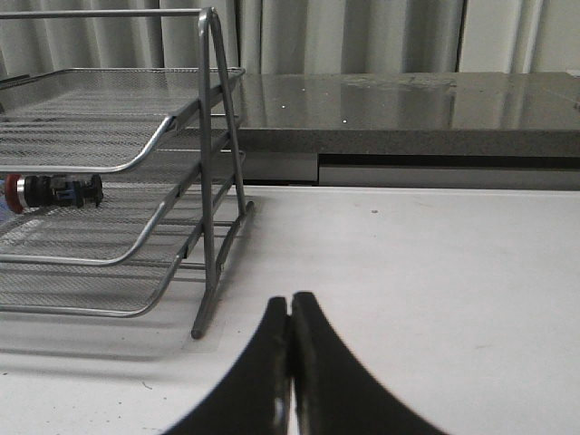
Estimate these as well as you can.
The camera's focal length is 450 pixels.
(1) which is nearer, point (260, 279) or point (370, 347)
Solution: Point (370, 347), it seems.
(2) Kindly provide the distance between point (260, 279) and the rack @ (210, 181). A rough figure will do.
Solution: Around 12 cm, point to point.
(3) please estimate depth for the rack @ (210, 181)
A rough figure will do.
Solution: 42 cm.
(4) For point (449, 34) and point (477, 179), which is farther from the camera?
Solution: That's point (449, 34).
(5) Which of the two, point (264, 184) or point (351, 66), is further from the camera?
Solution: It would be point (351, 66).
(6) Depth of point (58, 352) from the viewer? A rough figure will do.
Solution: About 38 cm.
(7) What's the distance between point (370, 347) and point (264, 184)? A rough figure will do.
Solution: Roughly 39 cm in a straight line.
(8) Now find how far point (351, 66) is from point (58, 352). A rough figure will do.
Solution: Roughly 116 cm.
